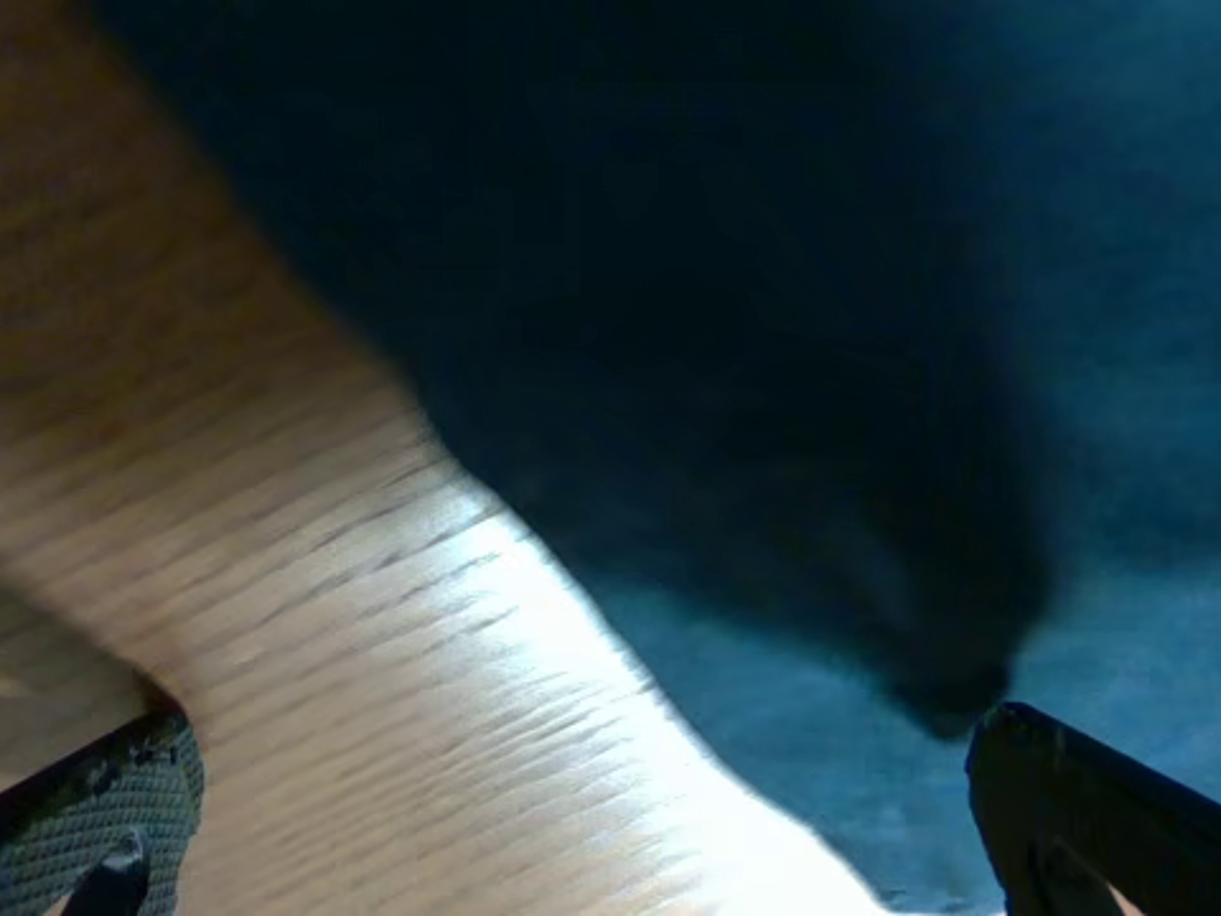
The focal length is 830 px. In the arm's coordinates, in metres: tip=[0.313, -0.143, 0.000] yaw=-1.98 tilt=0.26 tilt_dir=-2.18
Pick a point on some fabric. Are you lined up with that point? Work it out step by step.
Fabric: pixel (871, 293)
Where the gripper would land: (556, 684)
Error right in the image ≈ 0.033 m
Error up in the image ≈ 0.049 m
Image right, in the arm's axes = (cos(yaw), sin(yaw)) = (cos(-1.98), sin(-1.98)) = (-0.398, -0.917)
Image up, in the arm's axes = (-sin(yaw), cos(yaw)) = (0.917, -0.398)
Move = error right × image right + error up × image up = 0.033 × (-0.398, -0.917) + 0.049 × (0.917, -0.398) = (0.032, -0.050) m
Target = tip + move = (0.313, -0.143) + (0.032, -0.050) = (0.345, -0.193) m
Length of the move = √(0.032² + (-0.050)²) = 0.059 m
Lined up (within 0.02 m)? 0.059 ≥ 0.02, so no
